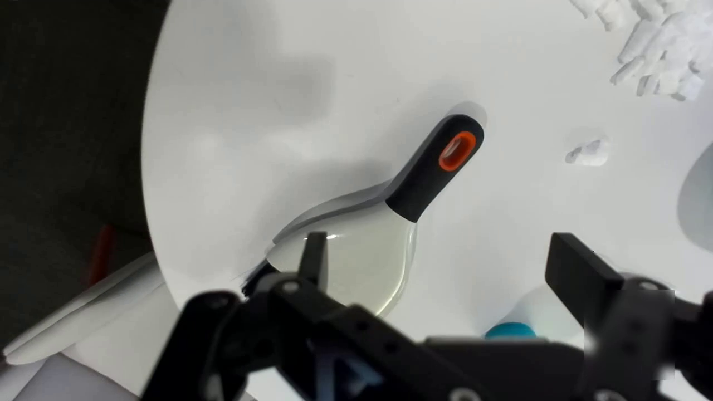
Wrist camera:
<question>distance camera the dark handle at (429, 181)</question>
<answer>34.5 cm.</answer>
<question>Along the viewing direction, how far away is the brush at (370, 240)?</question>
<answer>38.0 cm.</answer>
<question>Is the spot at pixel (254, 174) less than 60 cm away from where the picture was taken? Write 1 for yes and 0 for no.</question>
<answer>1</answer>
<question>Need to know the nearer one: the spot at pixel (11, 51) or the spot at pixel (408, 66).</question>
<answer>The spot at pixel (408, 66).</answer>
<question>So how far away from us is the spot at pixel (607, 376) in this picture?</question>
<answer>7.4 cm.</answer>
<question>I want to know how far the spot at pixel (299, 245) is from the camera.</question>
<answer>39.3 cm.</answer>
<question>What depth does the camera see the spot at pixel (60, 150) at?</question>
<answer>114.2 cm.</answer>
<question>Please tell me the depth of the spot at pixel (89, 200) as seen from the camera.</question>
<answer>122.1 cm.</answer>
